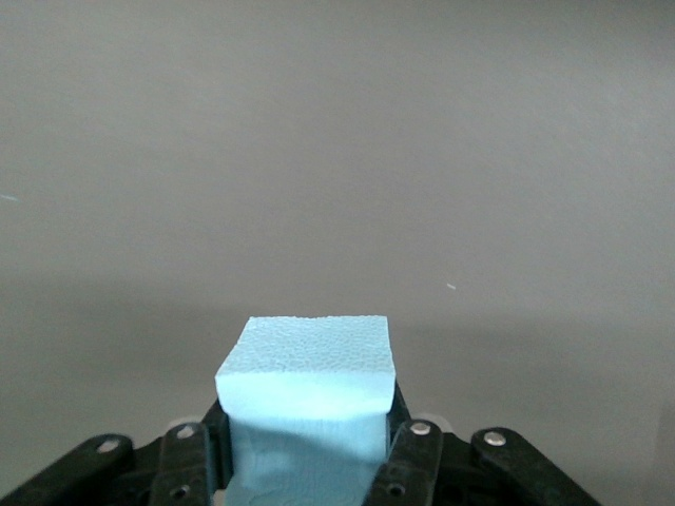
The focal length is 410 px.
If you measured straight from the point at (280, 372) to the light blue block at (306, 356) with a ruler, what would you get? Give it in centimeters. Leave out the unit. 1.2
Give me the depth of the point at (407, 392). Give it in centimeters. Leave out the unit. 41.2
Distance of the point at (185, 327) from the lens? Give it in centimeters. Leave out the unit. 40.4
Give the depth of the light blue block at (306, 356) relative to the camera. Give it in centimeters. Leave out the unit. 13.5
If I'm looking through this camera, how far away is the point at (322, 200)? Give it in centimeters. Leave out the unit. 38.4
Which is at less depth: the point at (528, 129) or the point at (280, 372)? point at (280, 372)
